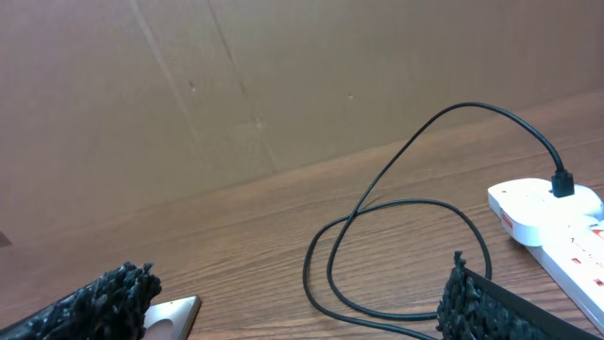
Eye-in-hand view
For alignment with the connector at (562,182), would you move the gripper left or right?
right
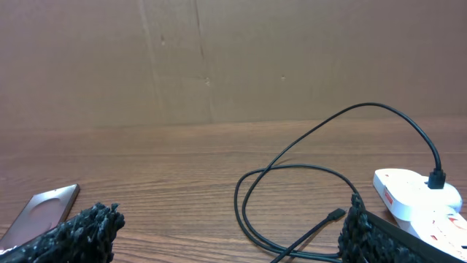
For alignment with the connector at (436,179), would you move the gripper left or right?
right
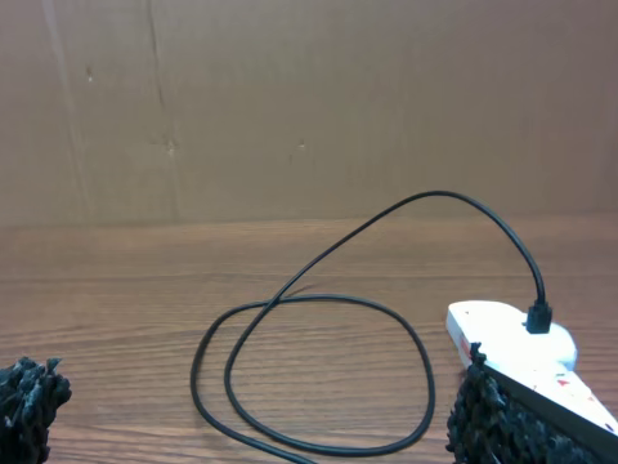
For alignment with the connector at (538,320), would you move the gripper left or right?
right
